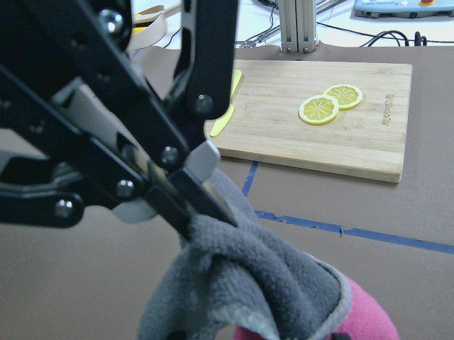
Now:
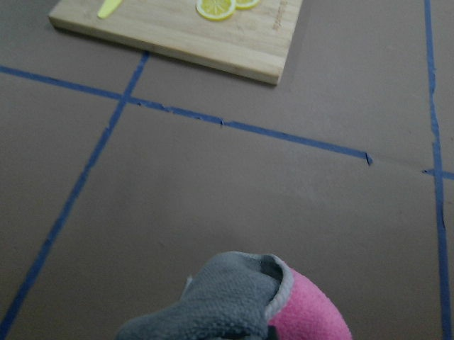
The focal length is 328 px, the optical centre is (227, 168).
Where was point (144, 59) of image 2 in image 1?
[253, 169]
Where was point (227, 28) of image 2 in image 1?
[333, 130]
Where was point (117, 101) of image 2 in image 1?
hidden
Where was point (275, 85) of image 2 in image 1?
[397, 183]
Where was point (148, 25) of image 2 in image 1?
[255, 138]
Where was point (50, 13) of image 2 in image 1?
hidden
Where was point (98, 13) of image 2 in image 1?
[210, 133]
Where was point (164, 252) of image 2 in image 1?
out of view
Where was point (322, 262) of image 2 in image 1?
out of view
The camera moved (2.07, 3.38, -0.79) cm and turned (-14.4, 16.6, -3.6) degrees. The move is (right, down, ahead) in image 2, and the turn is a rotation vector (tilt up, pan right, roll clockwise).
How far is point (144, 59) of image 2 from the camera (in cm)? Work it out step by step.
In image 1: (253, 169)
Lens distortion: small
With the camera's turn undone = (253, 169) rotated by (14.4, -16.6, 3.6) degrees = (158, 82)
Disparity in y = 82 − 59 = 23 px
Pixels from centre = 82 − 168 = -86 px
Depth = (focal length × move down − pixels from centre × move ahead) / disparity = (328 × 3.38 − (-86) × (-0.79)) / 23 = (1108.64 − 67.94) / 23 = 1040.7 / 23 = 45.2 cm
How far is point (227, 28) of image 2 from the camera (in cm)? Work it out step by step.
In image 1: (333, 130)
Lens distortion: small
With the camera's turn undone = (333, 130) rotated by (14.4, -16.6, 3.6) degrees = (242, 50)
Disparity in y = 50 − 28 = 22 px
Pixels from centre = 50 − 168 = -118 px
Depth = (focal length × move down − pixels from centre × move ahead) / disparity = (328 × 3.38 − (-118) × (-0.79)) / 22 = (1108.64 − 93.22) / 22 = 1015.42 / 22 = 46.2 cm
